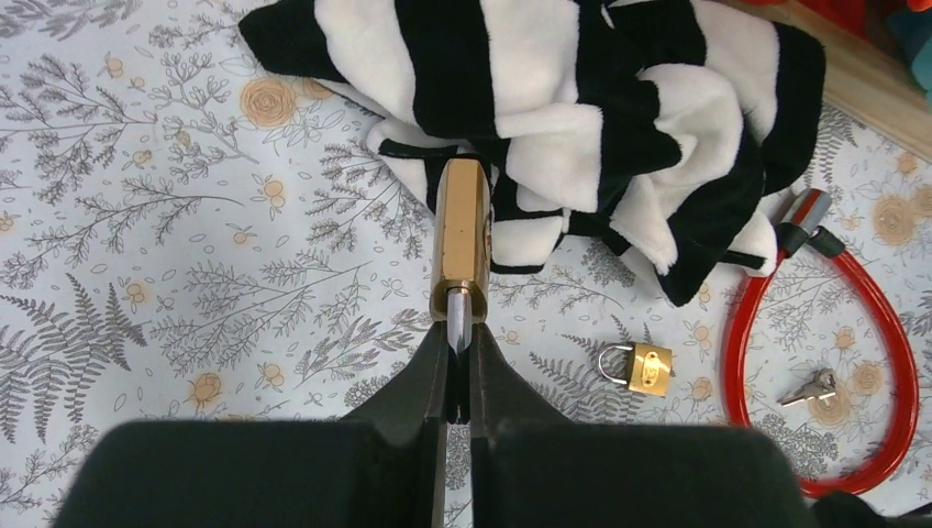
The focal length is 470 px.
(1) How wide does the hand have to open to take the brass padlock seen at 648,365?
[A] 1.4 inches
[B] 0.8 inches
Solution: A
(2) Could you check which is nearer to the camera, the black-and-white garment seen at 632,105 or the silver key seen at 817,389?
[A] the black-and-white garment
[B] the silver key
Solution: A
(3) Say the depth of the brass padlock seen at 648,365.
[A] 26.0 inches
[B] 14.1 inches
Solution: B
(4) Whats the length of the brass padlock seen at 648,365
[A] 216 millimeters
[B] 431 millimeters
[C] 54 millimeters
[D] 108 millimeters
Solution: C
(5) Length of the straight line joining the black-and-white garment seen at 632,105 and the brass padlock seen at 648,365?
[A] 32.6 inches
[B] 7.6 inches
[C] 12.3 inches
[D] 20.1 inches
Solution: B
